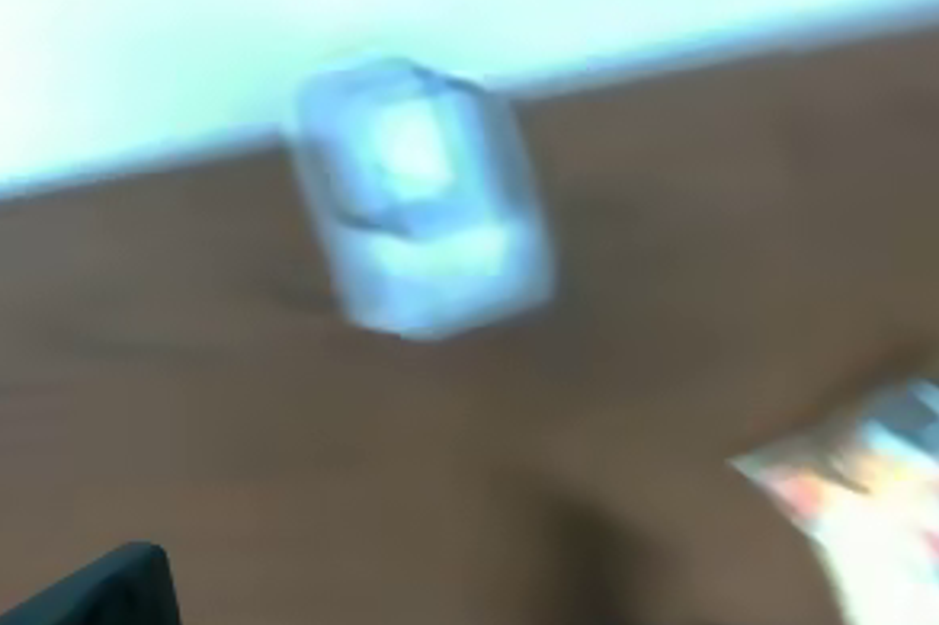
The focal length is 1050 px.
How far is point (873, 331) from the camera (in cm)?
58.1
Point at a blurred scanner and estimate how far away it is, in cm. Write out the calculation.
Pixel: (415, 197)
Edge pixels: (376, 60), (466, 328)
Size in pixels = √((466 − 376)² + (328 − 60)²) = 283 px
Physical size ≈ 15.0 cm
Distance = focal length × physical size ÷ size in pixels = 1050 × 15.0 ÷ 283 = 55.7 cm
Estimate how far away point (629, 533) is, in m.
0.511
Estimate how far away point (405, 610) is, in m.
0.485
